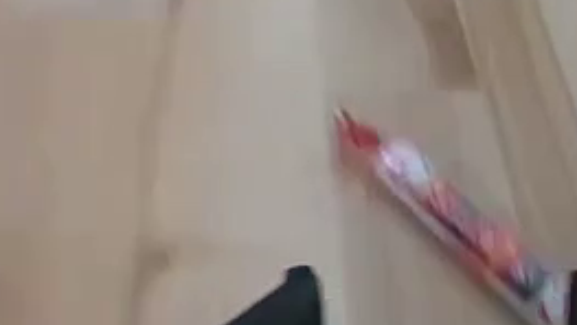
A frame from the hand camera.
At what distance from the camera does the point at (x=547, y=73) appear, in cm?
That's 19.9 cm.
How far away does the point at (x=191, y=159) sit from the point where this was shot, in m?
0.177 m or so.
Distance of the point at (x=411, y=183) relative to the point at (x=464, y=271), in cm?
Looks like 2.6 cm.
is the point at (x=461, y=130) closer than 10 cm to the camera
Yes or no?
No.
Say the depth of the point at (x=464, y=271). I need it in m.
About 0.155 m from the camera.
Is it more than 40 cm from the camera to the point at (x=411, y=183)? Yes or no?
No.
